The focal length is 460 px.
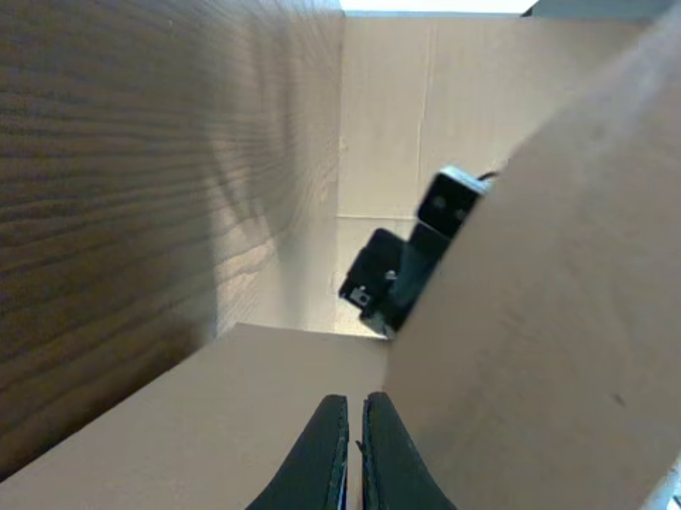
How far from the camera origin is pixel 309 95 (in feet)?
2.02

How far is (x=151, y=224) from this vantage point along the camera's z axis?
21.3 centimetres

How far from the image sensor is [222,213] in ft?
1.00

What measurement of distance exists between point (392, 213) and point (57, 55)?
87.6 centimetres

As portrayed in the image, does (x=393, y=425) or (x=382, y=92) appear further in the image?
(x=382, y=92)

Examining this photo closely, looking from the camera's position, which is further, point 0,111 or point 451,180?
point 451,180

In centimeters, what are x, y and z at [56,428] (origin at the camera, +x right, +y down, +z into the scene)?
(-9.6, 5.9, 15.6)

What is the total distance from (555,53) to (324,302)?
2.174 ft

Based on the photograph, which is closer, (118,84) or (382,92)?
(118,84)

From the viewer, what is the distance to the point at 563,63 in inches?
34.85

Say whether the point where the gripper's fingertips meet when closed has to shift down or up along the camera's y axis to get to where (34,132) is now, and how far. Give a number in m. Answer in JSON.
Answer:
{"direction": "up", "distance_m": 0.071}

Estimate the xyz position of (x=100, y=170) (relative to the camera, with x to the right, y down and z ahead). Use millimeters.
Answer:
(-90, -32, 173)

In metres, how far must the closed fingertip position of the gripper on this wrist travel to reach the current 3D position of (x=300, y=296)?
0.52

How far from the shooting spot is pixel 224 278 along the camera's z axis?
317 mm

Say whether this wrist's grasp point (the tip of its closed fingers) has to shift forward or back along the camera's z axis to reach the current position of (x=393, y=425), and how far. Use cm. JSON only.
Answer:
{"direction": "back", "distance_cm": 1.8}

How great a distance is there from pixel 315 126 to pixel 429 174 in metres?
0.38

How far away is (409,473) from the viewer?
0.06 metres

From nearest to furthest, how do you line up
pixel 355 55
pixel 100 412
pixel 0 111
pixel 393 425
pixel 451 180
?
1. pixel 393 425
2. pixel 0 111
3. pixel 100 412
4. pixel 451 180
5. pixel 355 55

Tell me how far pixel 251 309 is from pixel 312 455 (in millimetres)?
330

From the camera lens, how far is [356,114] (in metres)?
0.96

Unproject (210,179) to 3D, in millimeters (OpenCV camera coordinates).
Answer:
(-79, -46, 282)

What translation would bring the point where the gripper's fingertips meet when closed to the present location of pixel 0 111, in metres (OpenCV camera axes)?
(-0.095, -0.073, 0.033)

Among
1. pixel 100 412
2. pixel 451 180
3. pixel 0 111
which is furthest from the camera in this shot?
pixel 451 180

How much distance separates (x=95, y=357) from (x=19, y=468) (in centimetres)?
4.4

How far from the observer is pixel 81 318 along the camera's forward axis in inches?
6.57

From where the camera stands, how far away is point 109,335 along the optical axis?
18.4cm

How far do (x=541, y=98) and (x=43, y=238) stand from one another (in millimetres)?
957
